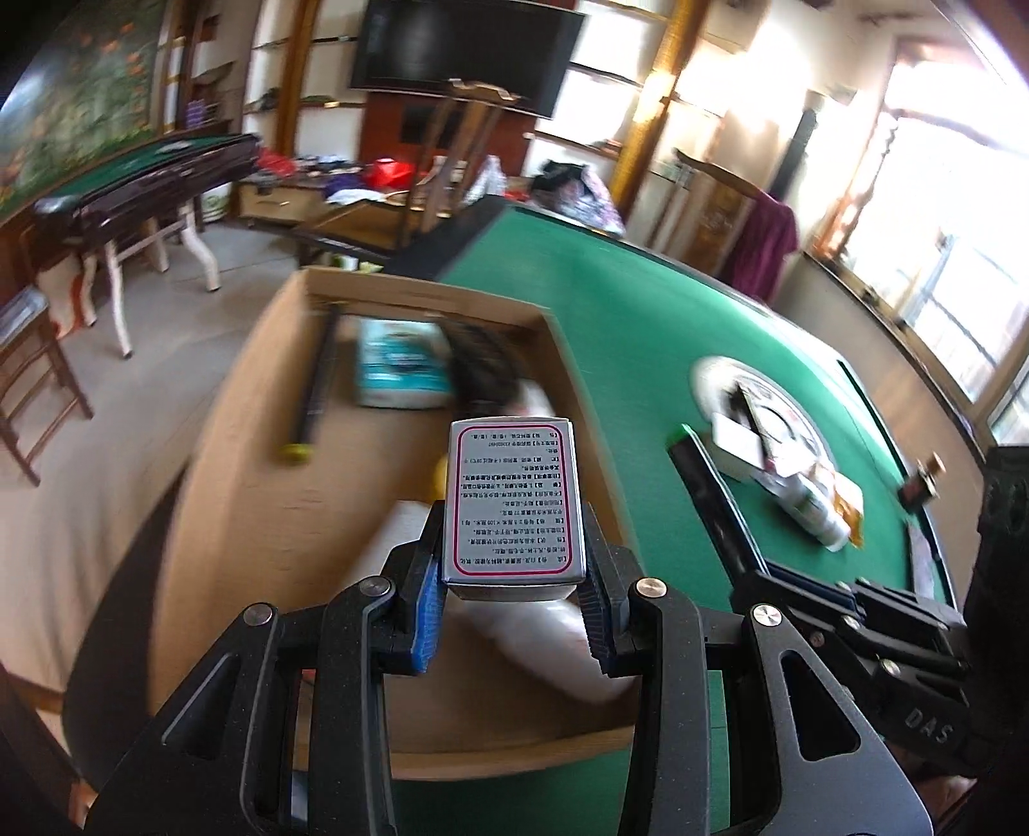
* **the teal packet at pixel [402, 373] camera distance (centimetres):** 23
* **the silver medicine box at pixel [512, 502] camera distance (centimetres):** 9
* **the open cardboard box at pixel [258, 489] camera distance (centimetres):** 17
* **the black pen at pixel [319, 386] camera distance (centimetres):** 21
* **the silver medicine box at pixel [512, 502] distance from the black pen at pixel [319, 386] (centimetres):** 17
